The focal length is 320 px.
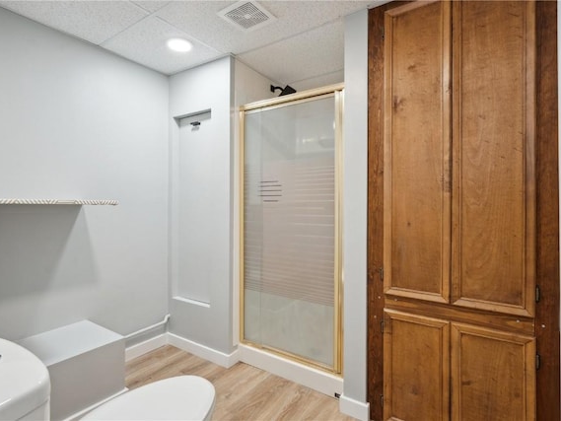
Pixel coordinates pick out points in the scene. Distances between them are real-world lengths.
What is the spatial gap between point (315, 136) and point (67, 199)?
6.05 ft

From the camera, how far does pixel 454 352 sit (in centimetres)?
170

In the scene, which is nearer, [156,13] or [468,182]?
[468,182]

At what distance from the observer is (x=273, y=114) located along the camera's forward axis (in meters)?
2.52

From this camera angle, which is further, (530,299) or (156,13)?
(156,13)

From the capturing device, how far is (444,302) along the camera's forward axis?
5.65 ft

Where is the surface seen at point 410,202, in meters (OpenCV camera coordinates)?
(0.73, -0.04, 1.82)

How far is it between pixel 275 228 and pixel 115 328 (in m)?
1.53

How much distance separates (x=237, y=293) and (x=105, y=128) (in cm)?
169

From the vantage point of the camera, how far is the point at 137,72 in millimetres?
2685

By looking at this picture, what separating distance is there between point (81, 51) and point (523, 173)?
9.53 feet

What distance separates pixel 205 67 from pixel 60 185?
1.48 m

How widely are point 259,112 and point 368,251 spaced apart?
4.64 feet

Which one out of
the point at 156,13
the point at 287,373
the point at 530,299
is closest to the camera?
the point at 530,299

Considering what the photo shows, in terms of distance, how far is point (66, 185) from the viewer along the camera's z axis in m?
2.24

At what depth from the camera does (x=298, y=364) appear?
7.78ft

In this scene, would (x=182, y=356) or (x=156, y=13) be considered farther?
(x=182, y=356)

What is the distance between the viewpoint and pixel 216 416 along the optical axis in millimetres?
1979

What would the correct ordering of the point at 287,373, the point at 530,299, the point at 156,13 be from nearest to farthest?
the point at 530,299 < the point at 156,13 < the point at 287,373

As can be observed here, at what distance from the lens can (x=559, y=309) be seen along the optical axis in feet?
4.86

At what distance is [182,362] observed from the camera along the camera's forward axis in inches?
104

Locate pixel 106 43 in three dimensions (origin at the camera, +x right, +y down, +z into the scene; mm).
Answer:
(-1306, -1252, 2352)

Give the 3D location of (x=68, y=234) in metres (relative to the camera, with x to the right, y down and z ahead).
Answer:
(-1.52, 0.17, 2.24)
